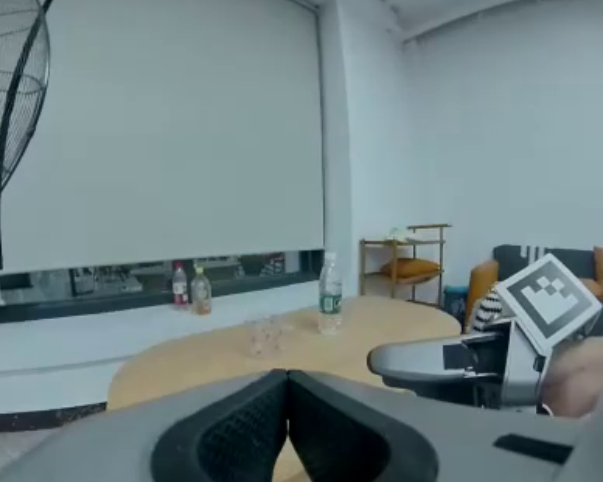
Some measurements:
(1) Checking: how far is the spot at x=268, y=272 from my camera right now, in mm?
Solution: It's 1582 millimeters away.
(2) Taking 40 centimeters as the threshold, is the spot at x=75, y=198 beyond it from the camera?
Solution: yes
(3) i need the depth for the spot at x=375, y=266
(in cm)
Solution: 161.5 centimeters from the camera.
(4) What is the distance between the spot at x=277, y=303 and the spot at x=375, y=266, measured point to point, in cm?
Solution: roughly 79.2 centimeters
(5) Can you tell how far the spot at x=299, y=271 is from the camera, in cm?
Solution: It's about 174.6 centimeters away.
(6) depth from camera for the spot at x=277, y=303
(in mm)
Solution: About 1180 millimeters from the camera.
